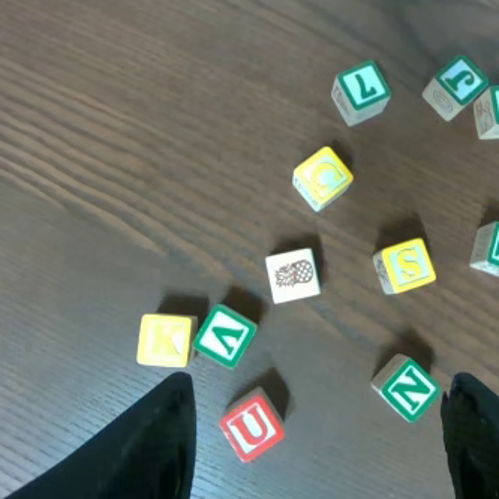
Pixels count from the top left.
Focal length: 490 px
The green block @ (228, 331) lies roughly 21.6 centimeters from the fingertips.
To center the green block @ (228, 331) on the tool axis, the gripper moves 5.4 centimeters left and 11.8 centimeters down.
